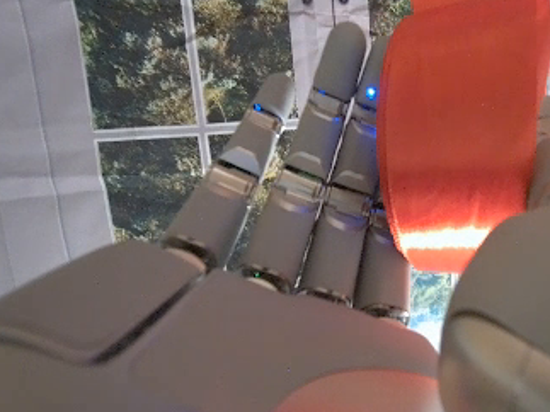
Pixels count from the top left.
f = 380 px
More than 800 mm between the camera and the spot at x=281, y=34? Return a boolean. False
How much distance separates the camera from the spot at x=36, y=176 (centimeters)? 52.2 cm
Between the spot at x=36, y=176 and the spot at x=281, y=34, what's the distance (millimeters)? 318 mm
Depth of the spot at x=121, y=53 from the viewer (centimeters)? 49.9 cm
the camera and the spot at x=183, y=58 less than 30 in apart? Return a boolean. True
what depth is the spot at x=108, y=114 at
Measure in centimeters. 50.9 cm
